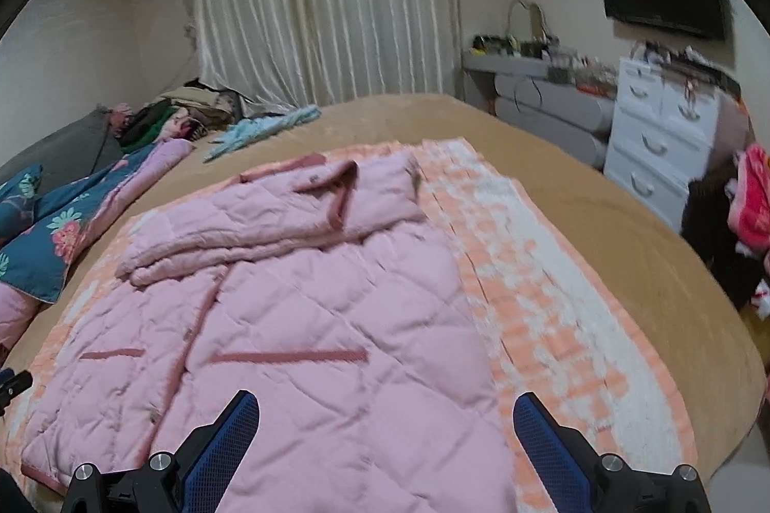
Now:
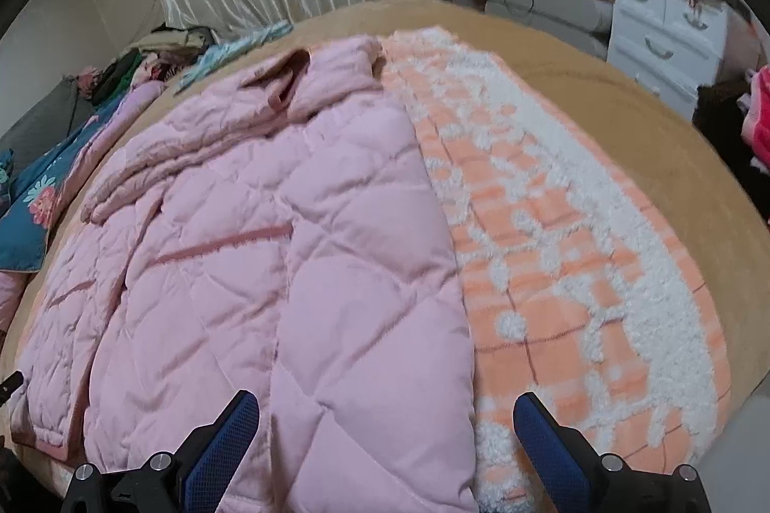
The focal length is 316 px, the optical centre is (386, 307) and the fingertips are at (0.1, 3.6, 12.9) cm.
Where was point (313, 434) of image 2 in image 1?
out of view
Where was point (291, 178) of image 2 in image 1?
[360, 306]
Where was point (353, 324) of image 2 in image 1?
[435, 441]
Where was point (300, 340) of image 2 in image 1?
[392, 450]
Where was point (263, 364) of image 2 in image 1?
[361, 466]
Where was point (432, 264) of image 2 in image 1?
[482, 395]
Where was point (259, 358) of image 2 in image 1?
[358, 461]
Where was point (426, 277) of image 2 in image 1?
[477, 404]
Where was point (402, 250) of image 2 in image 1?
[461, 384]
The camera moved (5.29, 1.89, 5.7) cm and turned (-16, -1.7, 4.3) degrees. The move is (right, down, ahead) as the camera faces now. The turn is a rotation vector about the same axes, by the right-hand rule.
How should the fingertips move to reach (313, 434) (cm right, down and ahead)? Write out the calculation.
Same point in image 1: out of view, so can't triangulate
Estimated depth ~ 11.0 cm
Right of the camera ~ -2.7 cm
Down from the camera ~ 4.8 cm
Offset = (right, down, depth) - fingertips = (-2.7, 4.8, 11.0) - (0.1, 3.6, 12.9) = (-2.8, 1.2, -1.9) cm
Would the fingertips close on that exact spot? maybe
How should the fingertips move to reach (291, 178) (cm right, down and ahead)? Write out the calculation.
Same point in image 1: (360, 306)
Lens distortion: too large to triangulate
Estimated depth ~ 21.3 cm
Right of the camera ~ -7.0 cm
Down from the camera ~ -9.6 cm
Offset = (right, down, depth) - fingertips = (-7.0, -9.6, 21.3) - (0.1, 3.6, 12.9) = (-7.1, -13.2, 8.4) cm
Would the fingertips close on that exact spot? no
